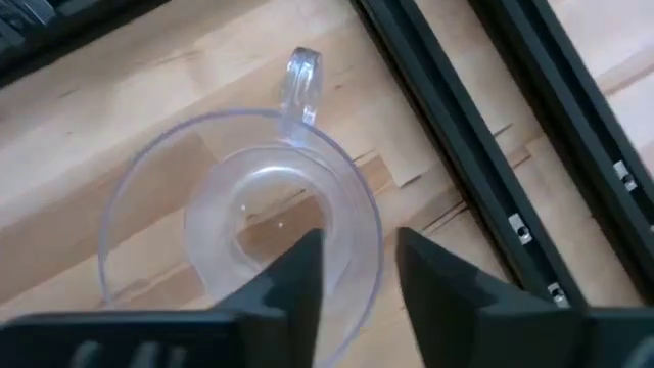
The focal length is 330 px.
How far is pixel (425,59) to pixel (403,257) (cm)? Round it. Just the number.
Answer: 9
How far is pixel (498,296) to pixel (416,311) (cm)? Round it. Just the number.
Answer: 3
How far is pixel (79,132) to pixel (314,143) (cm)? Round it. Just the number.
Answer: 12
At what distance from the camera does pixel (556,82) appear (cm)? Round it. Just the number.
Answer: 14
As seen in the photo, which lies farther from the camera: pixel (403,257) or pixel (425,59)?
Answer: pixel (425,59)
Tell me which of pixel (314,143) and pixel (498,296) is more distant from the lens.
Answer: pixel (314,143)
Determine whether pixel (79,132) is located at a distance greater than 7 cm from the camera. (yes/no)
Answer: yes
